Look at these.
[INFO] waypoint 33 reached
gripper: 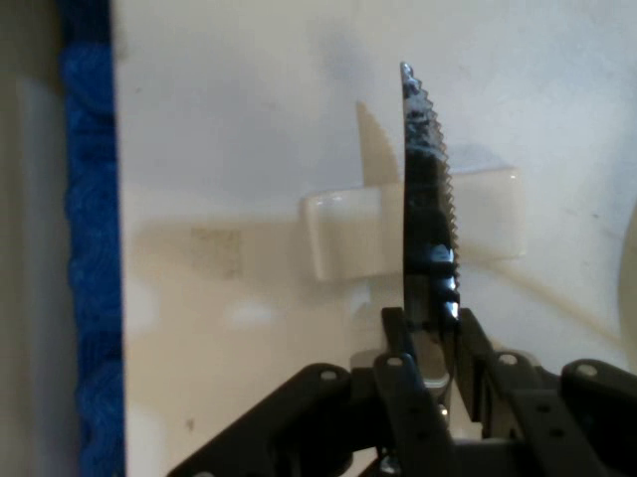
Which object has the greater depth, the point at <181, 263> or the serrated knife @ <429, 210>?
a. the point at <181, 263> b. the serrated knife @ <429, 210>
a.
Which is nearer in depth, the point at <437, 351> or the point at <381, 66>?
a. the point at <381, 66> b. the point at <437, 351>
b.
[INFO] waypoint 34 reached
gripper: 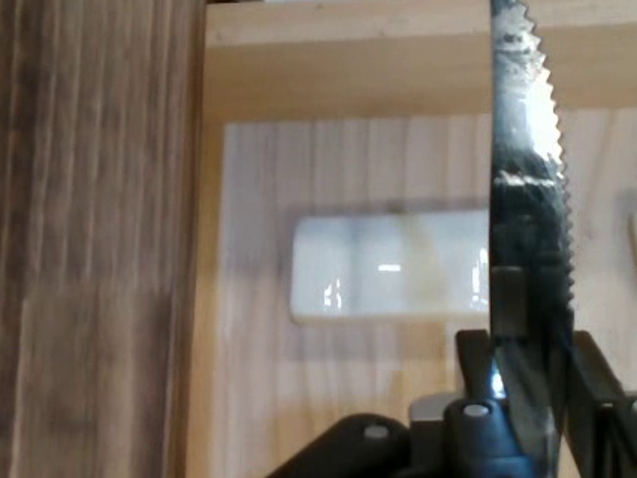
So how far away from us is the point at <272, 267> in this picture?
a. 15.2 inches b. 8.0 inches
a.
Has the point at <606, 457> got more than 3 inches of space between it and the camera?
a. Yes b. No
a.
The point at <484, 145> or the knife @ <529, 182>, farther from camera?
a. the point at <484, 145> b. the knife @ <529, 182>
a.
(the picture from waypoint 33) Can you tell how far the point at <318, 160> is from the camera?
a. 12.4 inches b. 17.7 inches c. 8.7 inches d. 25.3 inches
c.
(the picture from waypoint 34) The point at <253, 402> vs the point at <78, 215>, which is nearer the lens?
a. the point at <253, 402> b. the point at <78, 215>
b.
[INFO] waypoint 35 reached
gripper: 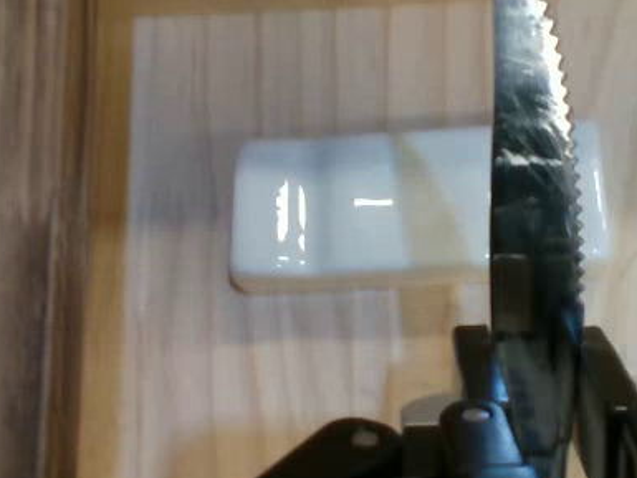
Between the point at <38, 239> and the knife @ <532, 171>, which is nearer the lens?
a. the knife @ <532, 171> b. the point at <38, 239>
a.
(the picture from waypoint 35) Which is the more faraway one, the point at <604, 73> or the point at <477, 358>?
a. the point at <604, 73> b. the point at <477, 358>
a.
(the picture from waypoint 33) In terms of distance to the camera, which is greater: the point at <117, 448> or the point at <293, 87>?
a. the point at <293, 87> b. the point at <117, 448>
b.
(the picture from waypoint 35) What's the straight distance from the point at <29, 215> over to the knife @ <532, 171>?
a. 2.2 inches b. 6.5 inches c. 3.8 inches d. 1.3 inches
c.
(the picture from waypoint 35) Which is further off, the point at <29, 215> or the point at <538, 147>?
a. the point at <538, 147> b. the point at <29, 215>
b.
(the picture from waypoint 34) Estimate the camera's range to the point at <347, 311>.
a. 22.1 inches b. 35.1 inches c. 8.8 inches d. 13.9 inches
d.
